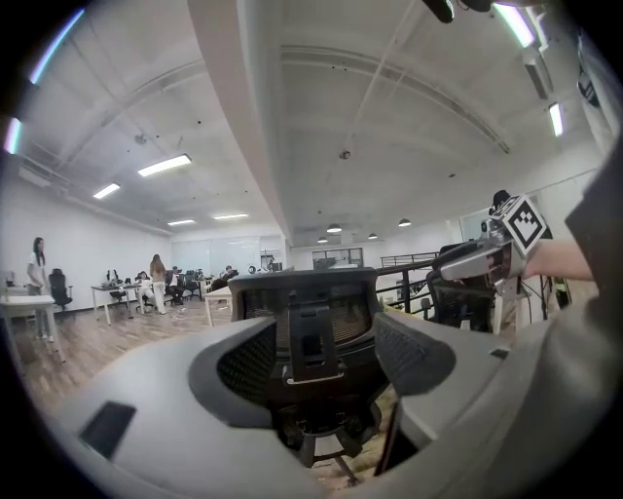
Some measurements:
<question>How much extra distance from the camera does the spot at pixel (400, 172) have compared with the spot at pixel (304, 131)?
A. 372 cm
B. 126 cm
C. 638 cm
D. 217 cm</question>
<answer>B</answer>
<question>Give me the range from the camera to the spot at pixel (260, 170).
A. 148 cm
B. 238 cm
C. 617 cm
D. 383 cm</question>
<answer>A</answer>
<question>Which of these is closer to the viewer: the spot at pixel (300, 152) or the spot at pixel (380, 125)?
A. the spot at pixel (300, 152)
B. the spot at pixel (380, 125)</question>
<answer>B</answer>
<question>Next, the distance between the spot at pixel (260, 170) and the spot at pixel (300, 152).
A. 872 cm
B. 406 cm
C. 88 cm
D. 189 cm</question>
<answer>D</answer>
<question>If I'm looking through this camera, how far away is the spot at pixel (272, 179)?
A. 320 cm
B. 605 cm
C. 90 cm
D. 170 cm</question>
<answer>D</answer>
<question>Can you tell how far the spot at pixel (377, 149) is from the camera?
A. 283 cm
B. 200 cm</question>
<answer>A</answer>
